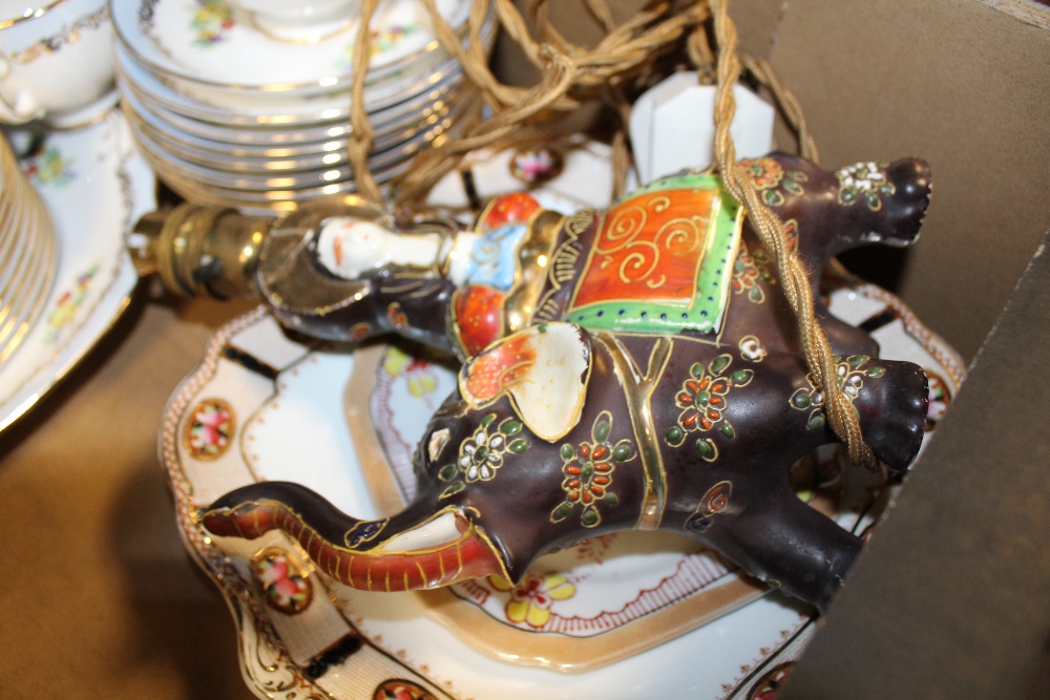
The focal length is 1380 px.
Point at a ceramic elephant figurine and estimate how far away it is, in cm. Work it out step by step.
Location: (601, 375)
Edge pixels: (202, 516), (921, 369)
Size in the image = √((921 − 202)² + (516 − 369)²) = 734 px
Actual size ≈ 23.0 cm
Distance = focal length × actual size ÷ size in the image = 1380 × 23.0 ÷ 734 = 43.2 cm
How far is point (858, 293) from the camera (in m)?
0.536
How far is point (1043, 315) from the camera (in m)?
0.378
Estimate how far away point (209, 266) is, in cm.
51.4
